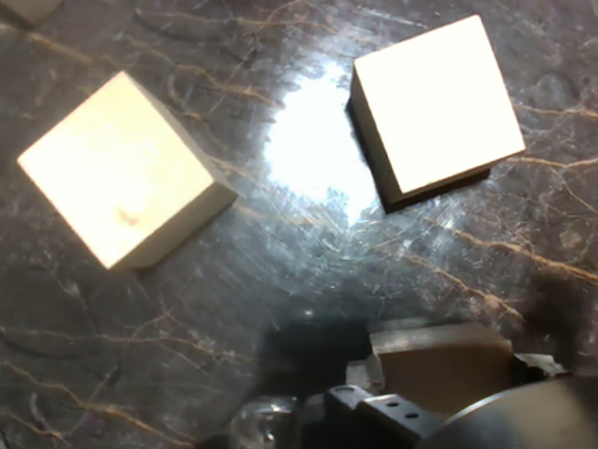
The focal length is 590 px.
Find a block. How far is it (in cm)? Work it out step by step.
Pixel: (430, 96)
Endpoints: (407, 41), (457, 180)
Size in pixels = sqrt((457 - 407)^2 + (180 - 41)^2) = 148 px
Physical size: about 5.2 cm
Distance = focal length * physical size / size in pixels = 590 * 5.2 / 148 = 20.7 cm
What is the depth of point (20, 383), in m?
0.250
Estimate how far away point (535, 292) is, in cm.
25.5
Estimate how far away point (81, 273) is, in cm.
25.1
